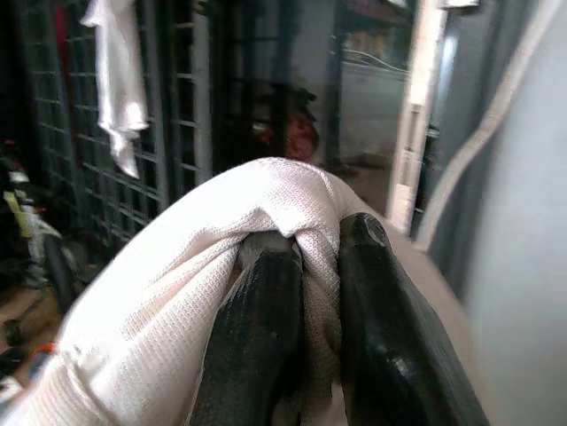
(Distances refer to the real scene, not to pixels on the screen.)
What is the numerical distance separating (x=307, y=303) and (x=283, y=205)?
2.2 centimetres

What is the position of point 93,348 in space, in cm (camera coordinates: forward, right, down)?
(7.5, -4.0, 2.9)

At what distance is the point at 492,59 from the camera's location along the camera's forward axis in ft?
1.575

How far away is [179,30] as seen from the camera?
940 millimetres

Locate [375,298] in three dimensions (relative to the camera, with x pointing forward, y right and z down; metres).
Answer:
(0.062, 0.016, 0.016)

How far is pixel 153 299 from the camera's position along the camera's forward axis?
3.15 inches

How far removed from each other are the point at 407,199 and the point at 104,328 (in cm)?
67.8

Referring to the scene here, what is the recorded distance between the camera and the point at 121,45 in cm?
100.4

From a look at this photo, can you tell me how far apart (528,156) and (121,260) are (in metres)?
0.564

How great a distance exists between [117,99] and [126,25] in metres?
0.220

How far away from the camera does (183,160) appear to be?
1.059 m

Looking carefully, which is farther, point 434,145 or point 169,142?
point 169,142

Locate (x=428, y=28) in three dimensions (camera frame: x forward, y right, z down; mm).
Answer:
(550, 223, -275)

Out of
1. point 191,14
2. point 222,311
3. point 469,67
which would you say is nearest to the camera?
point 222,311

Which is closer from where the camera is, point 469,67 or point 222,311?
point 222,311

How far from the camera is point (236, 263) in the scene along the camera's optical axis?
0.083 m

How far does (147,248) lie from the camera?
0.093 metres

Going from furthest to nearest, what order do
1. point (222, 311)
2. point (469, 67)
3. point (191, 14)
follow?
point (191, 14), point (469, 67), point (222, 311)

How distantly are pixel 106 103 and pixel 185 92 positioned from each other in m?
0.294

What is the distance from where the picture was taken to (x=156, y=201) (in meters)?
1.178

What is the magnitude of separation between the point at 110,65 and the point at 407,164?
880 mm

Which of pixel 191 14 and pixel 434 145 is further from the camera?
pixel 191 14

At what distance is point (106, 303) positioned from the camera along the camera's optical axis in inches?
3.33
